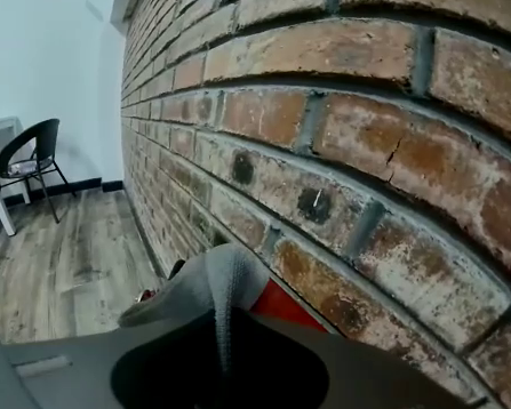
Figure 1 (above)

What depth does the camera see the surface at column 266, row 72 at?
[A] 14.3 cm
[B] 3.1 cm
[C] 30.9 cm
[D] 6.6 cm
[A]
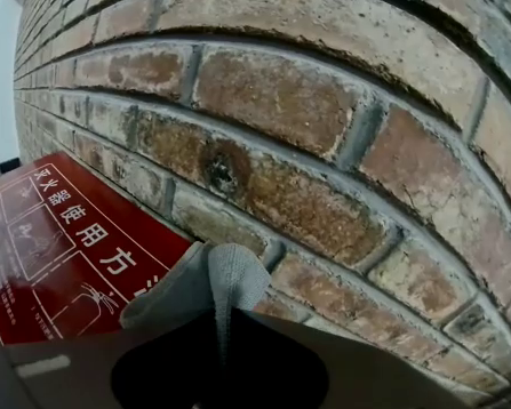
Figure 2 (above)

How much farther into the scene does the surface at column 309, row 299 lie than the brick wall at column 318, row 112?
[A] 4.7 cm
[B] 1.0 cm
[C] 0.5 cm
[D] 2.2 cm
[A]
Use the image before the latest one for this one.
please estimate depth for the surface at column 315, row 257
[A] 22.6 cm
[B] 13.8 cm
[B]
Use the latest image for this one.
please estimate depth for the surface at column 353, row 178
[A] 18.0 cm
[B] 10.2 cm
[B]
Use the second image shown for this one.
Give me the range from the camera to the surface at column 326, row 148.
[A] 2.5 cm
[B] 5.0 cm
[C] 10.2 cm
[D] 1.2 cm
[C]
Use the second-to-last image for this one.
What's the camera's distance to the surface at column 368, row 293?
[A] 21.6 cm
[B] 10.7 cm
[B]
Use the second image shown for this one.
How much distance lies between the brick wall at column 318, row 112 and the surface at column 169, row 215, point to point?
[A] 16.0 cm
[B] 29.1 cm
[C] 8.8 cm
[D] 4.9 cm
[A]
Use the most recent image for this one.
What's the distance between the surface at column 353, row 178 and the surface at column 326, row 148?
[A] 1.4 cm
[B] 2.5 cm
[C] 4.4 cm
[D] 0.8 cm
[B]
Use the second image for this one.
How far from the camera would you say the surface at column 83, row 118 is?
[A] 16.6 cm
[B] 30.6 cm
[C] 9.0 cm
[A]
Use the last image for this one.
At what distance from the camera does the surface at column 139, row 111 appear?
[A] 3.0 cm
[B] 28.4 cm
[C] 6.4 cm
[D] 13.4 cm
[D]
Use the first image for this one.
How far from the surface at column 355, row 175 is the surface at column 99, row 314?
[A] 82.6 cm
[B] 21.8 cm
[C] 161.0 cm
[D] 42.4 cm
[A]
